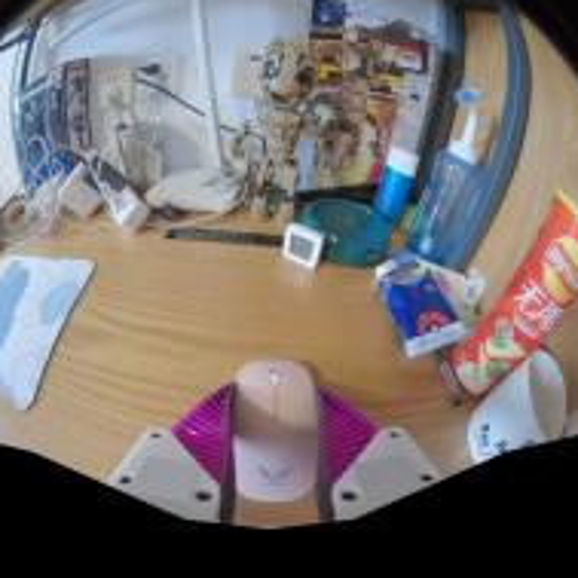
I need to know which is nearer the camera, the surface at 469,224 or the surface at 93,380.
The surface at 93,380.

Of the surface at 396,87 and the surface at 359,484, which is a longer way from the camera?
The surface at 396,87.

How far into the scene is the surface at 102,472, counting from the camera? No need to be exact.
About 0.12m.

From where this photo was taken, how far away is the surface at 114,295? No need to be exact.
About 0.25m.

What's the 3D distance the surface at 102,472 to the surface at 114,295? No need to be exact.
About 0.19m.

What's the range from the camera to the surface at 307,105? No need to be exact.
About 0.31m.

